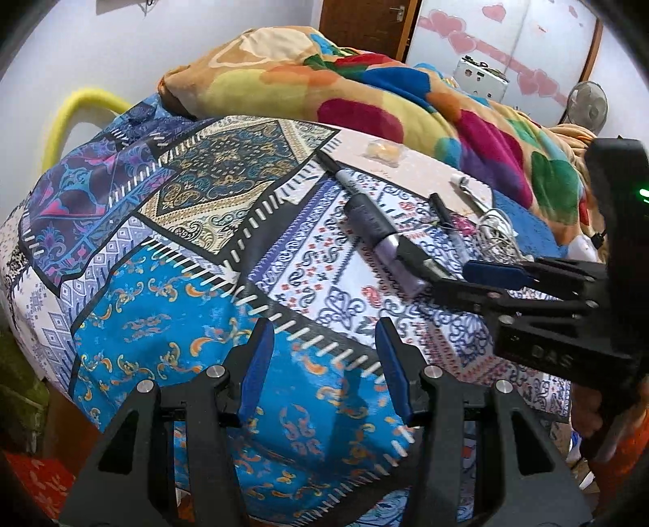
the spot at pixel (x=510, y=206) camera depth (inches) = 10.3
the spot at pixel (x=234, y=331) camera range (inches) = 5.4
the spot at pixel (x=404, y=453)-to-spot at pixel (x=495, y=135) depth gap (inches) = 7.7
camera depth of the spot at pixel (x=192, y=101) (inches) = 14.4
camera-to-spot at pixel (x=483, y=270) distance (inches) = 6.3
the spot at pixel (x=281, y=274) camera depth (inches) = 6.7
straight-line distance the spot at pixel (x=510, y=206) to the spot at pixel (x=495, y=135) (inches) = 5.8
